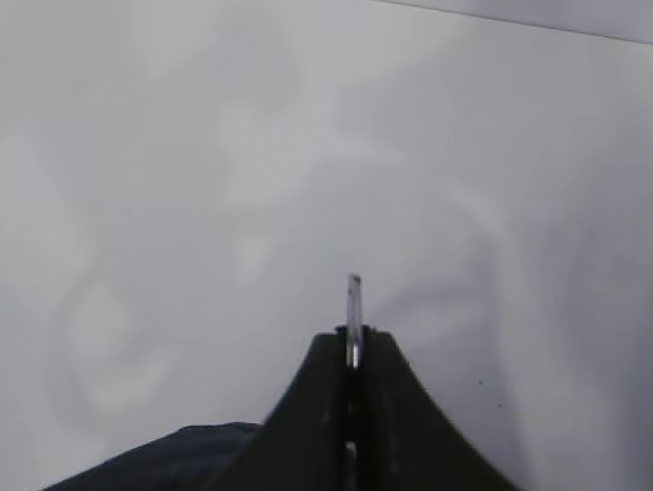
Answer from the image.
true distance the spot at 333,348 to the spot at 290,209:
26 centimeters
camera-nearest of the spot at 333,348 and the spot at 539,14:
the spot at 333,348
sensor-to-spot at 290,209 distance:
37 centimeters
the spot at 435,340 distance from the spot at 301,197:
11 centimeters
